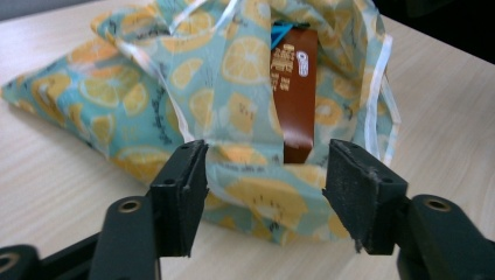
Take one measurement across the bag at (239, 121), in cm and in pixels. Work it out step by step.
Real span ~ 34.3 cm
Endpoints: (51, 121), (398, 121)
Span in the image = 398 - 51 = 347 px
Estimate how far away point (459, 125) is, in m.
0.305
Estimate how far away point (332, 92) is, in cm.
27.8
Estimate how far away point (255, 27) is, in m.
0.211
